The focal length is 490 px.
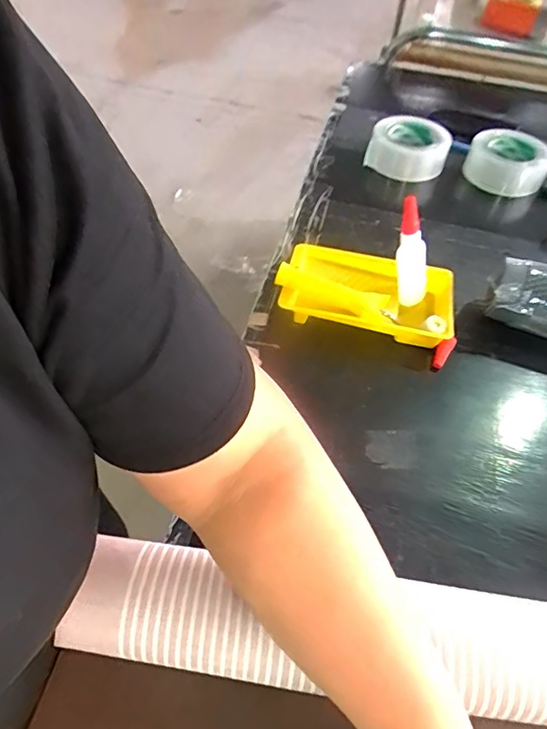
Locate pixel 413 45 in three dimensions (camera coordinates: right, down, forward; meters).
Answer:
(0.350, -0.796, 1.226)

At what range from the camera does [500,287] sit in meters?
0.55

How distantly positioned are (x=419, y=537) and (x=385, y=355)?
0.22 m

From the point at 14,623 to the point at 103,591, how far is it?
0.443ft

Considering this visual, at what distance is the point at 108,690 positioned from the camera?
342mm

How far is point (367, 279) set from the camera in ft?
2.16

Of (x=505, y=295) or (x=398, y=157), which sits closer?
(x=505, y=295)

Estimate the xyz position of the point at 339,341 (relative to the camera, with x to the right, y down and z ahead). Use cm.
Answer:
(8.0, -2.8, 60.1)

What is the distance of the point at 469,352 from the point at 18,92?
54.4 cm

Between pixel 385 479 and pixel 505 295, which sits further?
pixel 505 295

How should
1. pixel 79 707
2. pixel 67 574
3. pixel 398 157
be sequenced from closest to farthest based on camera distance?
pixel 67 574
pixel 79 707
pixel 398 157

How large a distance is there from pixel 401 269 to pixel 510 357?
169 millimetres

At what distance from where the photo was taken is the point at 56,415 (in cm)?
20.2

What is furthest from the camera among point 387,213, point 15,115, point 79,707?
point 387,213

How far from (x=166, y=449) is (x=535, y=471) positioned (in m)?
0.40

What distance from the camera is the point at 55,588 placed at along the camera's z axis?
232 millimetres

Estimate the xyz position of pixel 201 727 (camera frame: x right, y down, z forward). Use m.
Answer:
(-0.051, 0.255, 0.344)

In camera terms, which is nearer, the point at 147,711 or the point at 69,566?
the point at 69,566

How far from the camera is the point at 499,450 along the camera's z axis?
50.2 centimetres

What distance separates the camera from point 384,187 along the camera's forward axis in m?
0.85

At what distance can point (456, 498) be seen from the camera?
0.47m

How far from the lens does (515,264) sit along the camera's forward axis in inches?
23.23

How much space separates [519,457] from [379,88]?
1.02 metres
